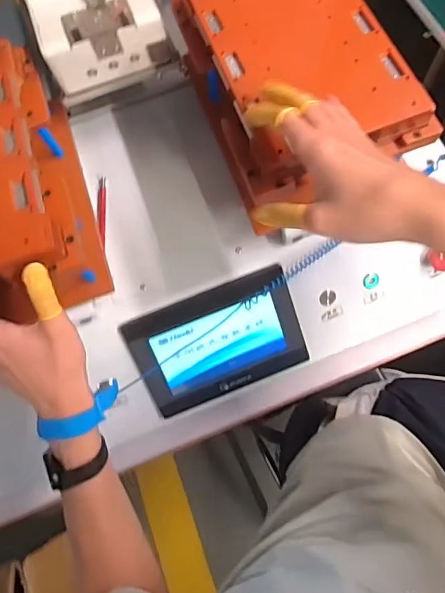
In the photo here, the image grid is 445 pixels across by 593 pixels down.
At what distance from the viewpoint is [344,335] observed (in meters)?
0.61

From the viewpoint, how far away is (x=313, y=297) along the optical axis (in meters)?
0.57

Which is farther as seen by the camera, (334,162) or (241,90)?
(241,90)

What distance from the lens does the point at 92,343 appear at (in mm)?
542

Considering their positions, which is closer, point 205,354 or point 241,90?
point 241,90

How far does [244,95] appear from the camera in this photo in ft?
1.30

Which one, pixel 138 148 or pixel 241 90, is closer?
pixel 241 90

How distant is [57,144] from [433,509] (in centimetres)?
58.0

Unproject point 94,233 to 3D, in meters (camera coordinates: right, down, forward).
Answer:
(-0.144, -0.074, 0.508)

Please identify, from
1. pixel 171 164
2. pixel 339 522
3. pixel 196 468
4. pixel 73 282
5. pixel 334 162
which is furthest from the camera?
pixel 196 468

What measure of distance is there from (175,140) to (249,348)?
0.29 meters

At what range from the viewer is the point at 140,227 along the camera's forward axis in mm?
557

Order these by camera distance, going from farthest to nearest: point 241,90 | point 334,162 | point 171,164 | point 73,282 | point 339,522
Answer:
point 171,164, point 339,522, point 73,282, point 241,90, point 334,162

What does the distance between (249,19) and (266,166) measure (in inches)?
6.67

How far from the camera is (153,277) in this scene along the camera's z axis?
1.778 ft

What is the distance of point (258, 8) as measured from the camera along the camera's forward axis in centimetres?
42.1

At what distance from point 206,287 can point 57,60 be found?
294 millimetres

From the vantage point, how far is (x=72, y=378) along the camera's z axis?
42.2 centimetres

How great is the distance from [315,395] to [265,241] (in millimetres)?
321

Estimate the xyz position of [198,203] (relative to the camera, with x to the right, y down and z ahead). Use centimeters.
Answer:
(-3.1, -12.0, 56.0)

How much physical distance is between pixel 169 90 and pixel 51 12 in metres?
0.19

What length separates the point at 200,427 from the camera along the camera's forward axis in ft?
2.17

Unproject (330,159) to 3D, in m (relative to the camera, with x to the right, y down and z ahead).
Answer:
(0.073, -0.094, 0.296)
